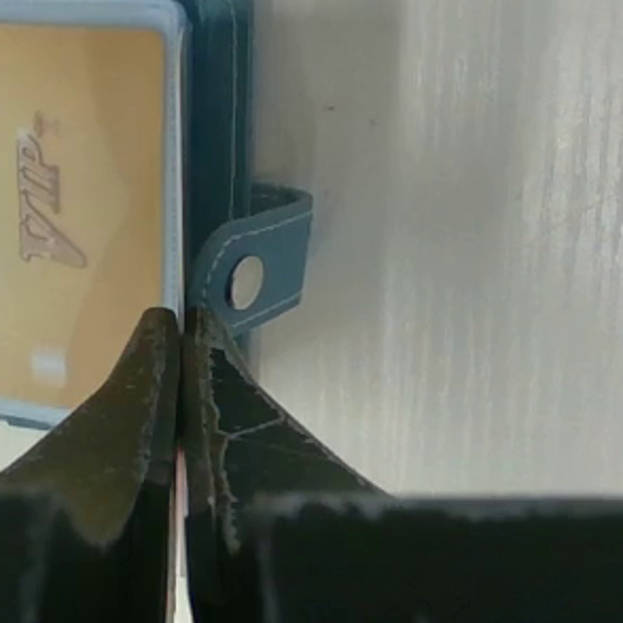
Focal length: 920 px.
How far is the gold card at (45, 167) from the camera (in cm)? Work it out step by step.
Real span: about 8.5 cm
Edges: (45, 26), (45, 403)
Span in pixels = 403 - 26 = 377 px
Distance = focal length * real span / span in pixels = 920 * 8.5 / 377 = 20.7 cm
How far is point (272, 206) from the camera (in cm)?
19.5
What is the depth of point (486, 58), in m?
0.18
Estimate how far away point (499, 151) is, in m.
0.18
